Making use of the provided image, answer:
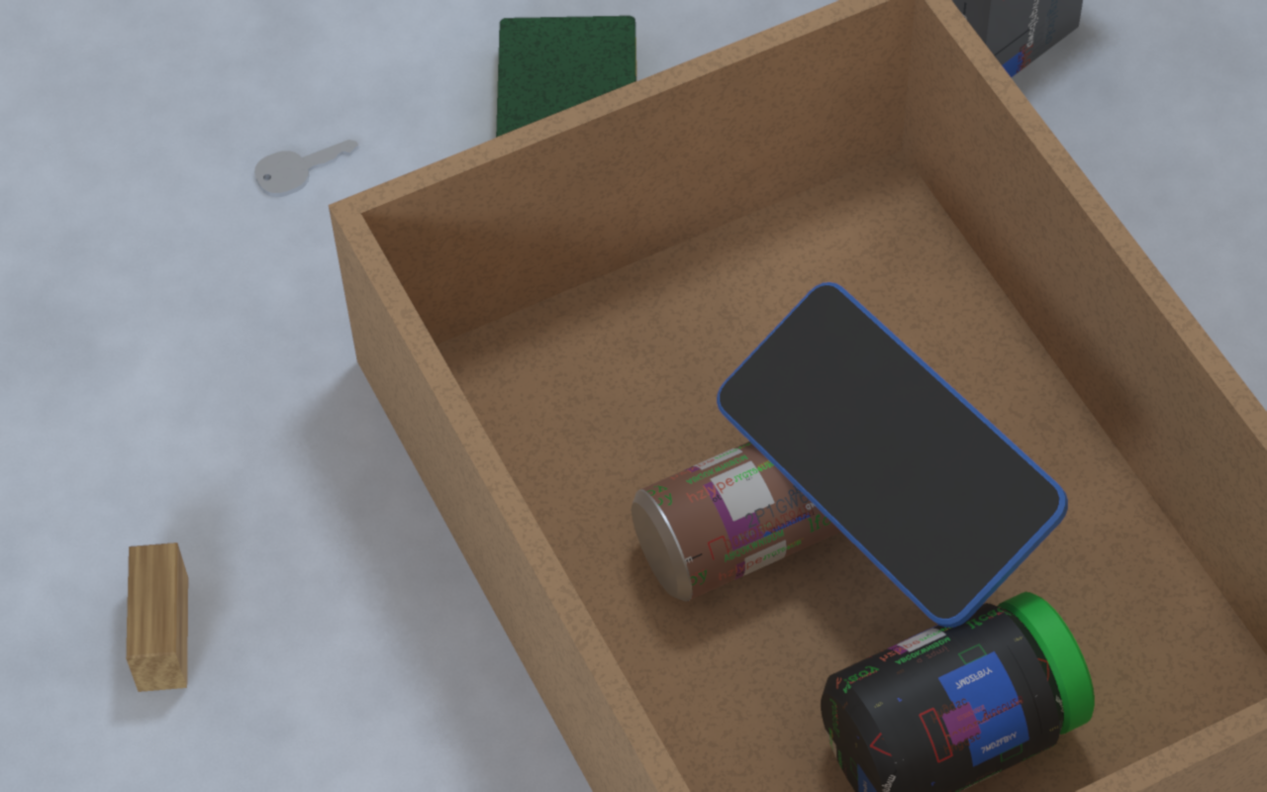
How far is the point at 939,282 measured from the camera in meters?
1.32

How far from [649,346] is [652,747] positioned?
29.4cm

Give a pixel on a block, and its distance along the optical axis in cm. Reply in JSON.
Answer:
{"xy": [157, 617], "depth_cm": 119.4}

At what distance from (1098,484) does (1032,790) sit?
0.518 feet

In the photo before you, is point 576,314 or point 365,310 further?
point 576,314

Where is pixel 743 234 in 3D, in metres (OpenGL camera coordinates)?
(0.053, 0.078, -1.340)

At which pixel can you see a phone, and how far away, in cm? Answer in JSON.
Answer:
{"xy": [892, 454], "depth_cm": 117.8}

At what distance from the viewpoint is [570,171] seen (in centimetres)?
125.2

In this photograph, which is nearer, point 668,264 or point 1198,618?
point 1198,618

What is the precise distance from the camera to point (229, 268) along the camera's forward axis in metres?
1.34

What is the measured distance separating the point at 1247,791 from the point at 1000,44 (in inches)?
16.68

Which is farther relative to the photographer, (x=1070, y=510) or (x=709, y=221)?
(x=709, y=221)

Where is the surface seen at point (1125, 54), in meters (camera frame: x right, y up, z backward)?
(0.250, 0.173, -1.402)

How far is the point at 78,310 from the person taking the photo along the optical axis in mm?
1327

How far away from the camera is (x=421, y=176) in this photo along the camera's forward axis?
121.5cm

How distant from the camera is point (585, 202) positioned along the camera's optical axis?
1276 mm

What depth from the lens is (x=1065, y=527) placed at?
124.3 centimetres

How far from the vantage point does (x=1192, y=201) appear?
1.35 metres

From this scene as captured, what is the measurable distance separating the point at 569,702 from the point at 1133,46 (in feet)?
1.60
